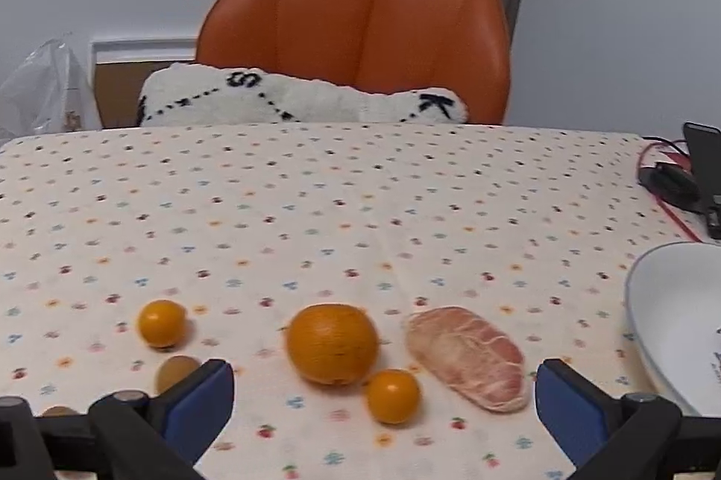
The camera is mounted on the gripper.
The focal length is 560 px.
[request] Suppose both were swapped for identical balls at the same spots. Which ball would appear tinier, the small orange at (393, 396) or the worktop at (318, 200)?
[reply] the worktop
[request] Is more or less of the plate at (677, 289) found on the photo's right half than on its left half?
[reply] more
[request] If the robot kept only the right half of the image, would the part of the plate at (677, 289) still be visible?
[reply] yes
